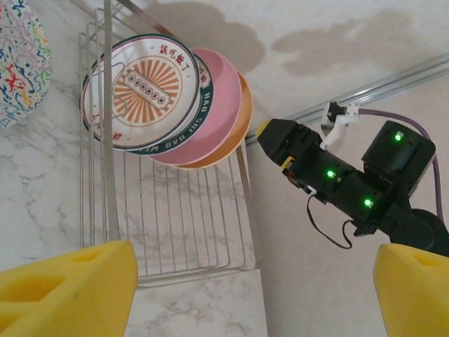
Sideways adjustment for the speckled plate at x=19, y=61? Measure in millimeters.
296 mm left
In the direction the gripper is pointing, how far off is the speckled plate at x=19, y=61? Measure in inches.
13.1 in
